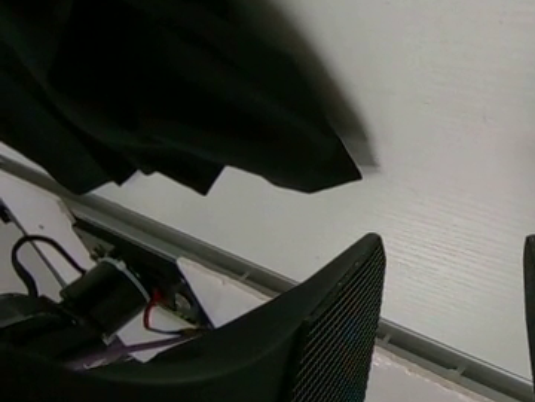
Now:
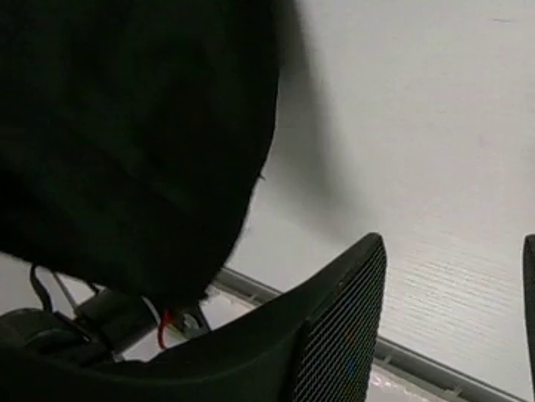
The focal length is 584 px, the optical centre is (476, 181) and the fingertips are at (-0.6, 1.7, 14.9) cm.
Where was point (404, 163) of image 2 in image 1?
[402, 138]
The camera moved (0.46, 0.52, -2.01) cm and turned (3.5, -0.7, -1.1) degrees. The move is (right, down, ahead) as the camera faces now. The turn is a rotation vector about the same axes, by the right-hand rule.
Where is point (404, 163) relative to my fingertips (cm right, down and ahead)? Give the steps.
In image 1: (402, 138)
Lens distortion: small
With the camera's turn undone = (402, 138) rotated by (-3.5, 0.7, 1.1) degrees = (410, 172)
Disparity in y = 172 - 163 = 9 px, too small to triangulate
Depth by eye ≈ 28.0 cm
Right of the camera = (x - centre x) · depth / focal length = (404 - 476) · 28.0 / 584 = -3.5 cm
Down from the camera = (y - centre y) · depth / focal length = (163 - 181) · 28.0 / 584 = -0.9 cm
From the fingertips = (right, down, depth) - fingertips = (-3.5, -0.9, 28.0) - (-0.6, 1.7, 14.9) = (-2.9, -2.6, 13.1) cm
Is that point where the fingertips would close? no
